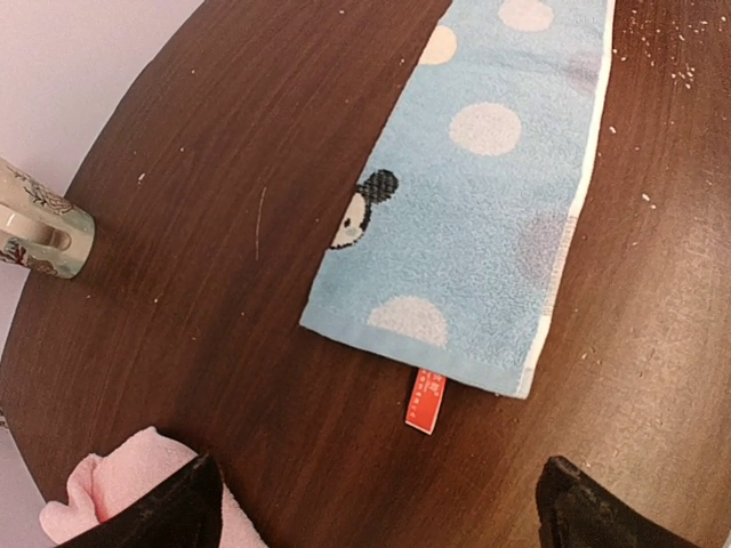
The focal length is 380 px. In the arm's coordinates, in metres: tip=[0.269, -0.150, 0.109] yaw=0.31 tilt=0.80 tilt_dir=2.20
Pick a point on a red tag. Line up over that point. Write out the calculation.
Red tag: pixel (427, 394)
Spot straight below the gripper: (438, 448)
Error right in the image ≈ -0.003 m
Error up in the image ≈ 0.028 m
Image right, in the arm's axes = (cos(yaw), sin(yaw)) = (cos(0.31), sin(0.31)) = (0.952, 0.305)
Image up, in the arm's axes = (-sin(yaw), cos(yaw)) = (-0.305, 0.952)
Move = error right · image right + error up · image up = -0.003 · (0.952, 0.305) + 0.028 · (-0.305, 0.952) = (-0.011, 0.026) m
Goal = tip + move = (0.269, -0.150) + (-0.011, 0.026) = (0.258, -0.124) m
Distance to move = √((-0.011)² + 0.026²) = 0.028 m
Lined up before the move (within 0.02 m)? 0.028 ≥ 0.02, so no
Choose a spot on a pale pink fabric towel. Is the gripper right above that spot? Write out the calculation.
Pale pink fabric towel: pixel (105, 484)
Spot straight below the gripper: (438, 448)
Error right in the image ≈ -0.236 m
Error up in the image ≈ -0.054 m
Image right, in the arm's axes = (cos(yaw), sin(yaw)) = (cos(0.31), sin(0.31)) = (0.952, 0.305)
Image up, in the arm's axes = (-sin(yaw), cos(yaw)) = (-0.305, 0.952)
Move = error right · image right + error up · image up = -0.236 · (0.952, 0.305) + (-0.054) · (-0.305, 0.952) = (-0.208, -0.123) m
Goal = tip + move = (0.269, -0.150) + (-0.208, -0.123) = (0.061, -0.273) m
Distance to move = √((-0.208)² + (-0.123)²) = 0.242 m
Lined up (within 0.02 m)? 0.242 ≥ 0.02, so no
